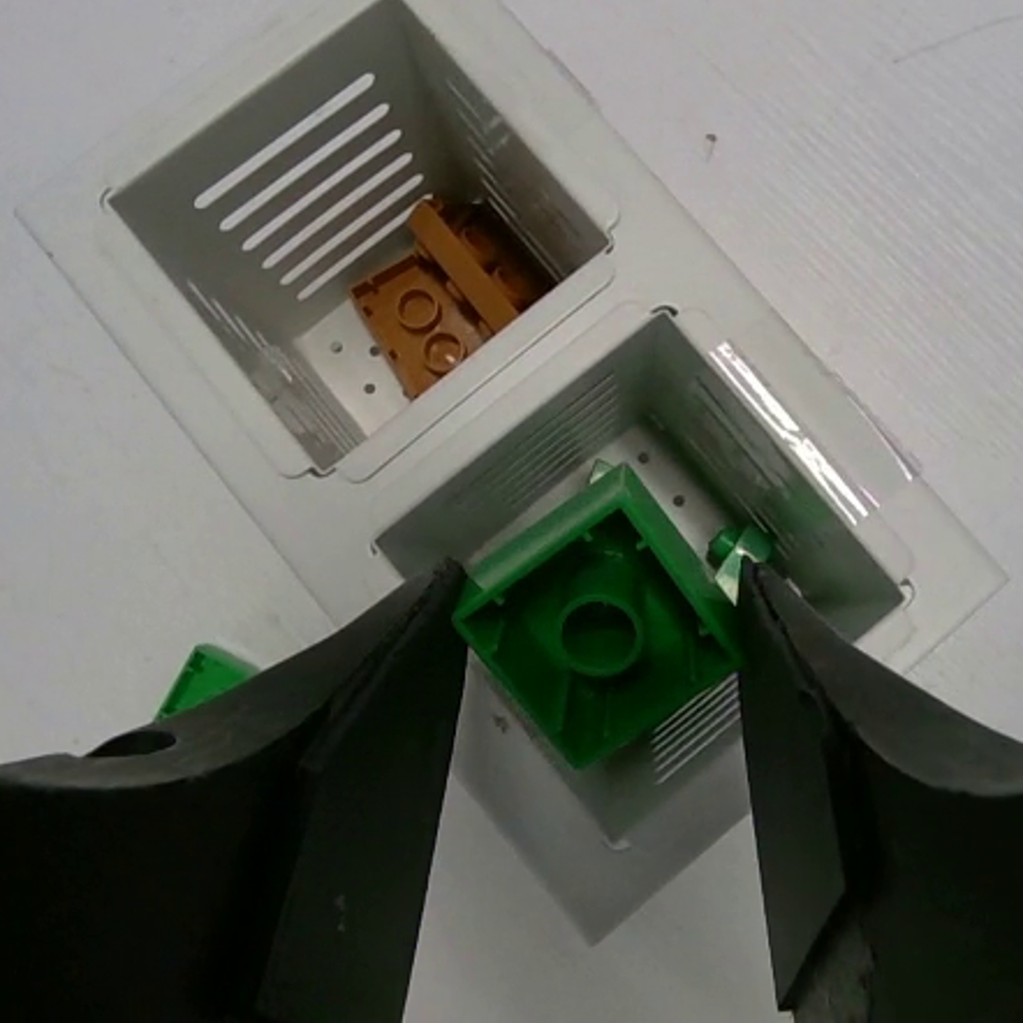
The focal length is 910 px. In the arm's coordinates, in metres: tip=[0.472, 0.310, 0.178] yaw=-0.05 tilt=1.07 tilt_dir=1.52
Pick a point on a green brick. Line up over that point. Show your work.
Green brick: pixel (598, 628)
Going straight down, the gripper lands at: (603, 581)
Gap right in the image ≈ 0.000 m
Gap up in the image ≈ -0.008 m
Image right, in the arm's axes = (cos(yaw), sin(yaw)) = (cos(-0.05), sin(-0.05)) = (0.999, -0.050)
Image up, in the arm's axes = (-sin(yaw), cos(yaw)) = (0.050, 0.999)
Move = gap right × image right + gap up × image up = 0.000 × (0.999, -0.050) + (-0.008) × (0.050, 0.999) = (0.000, -0.008) m
Goal = tip + move = (0.472, 0.310) + (0.000, -0.008) = (0.472, 0.302) m
Distance to move = √(0.000² + (-0.008)²) = 0.008 m
Lined up before the move (within 0.02 m)? 0.008 < 0.02, so yes
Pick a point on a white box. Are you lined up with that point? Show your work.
White box: pixel (885, 498)
Going straight down, the gripper lands at: (603, 581)
Gap right in the image ≈ 0.054 m
Gap up in the image ≈ 0.019 m
Image right, in the arm's axes = (cos(yaw), sin(yaw)) = (cos(-0.05), sin(-0.05)) = (0.999, -0.050)
Image up, in the arm's axes = (-sin(yaw), cos(yaw)) = (0.050, 0.999)
Move = gap right × image right + gap up × image up = 0.054 × (0.999, -0.050) + 0.019 × (0.050, 0.999) = (0.055, 0.016) m
Goal = tip + move = (0.472, 0.310) + (0.055, 0.016) = (0.527, 0.326) m
Distance to move = √(0.055² + 0.016²) = 0.057 m
Lined up (within 0.02 m)? 0.057 ≥ 0.02, so no
